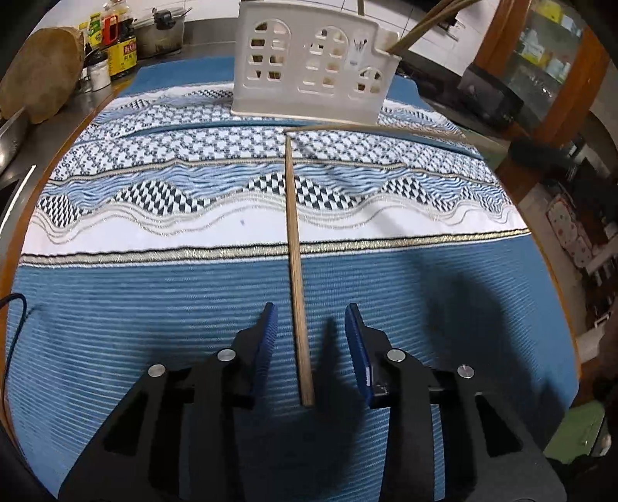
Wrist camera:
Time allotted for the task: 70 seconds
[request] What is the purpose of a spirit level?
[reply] A spirit level is used to check whether a surface is horizontal or vertical.
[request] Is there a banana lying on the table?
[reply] No, there is not.
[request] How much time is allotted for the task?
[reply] The time allotted for the task is 70 seconds.
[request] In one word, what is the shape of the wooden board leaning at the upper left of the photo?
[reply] Round
[request] What is the depth value of the patterned blue-and-white cloth at x=155, y=278? In mm, please. Digits only.
[reply] 131
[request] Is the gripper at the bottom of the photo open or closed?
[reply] It is open.
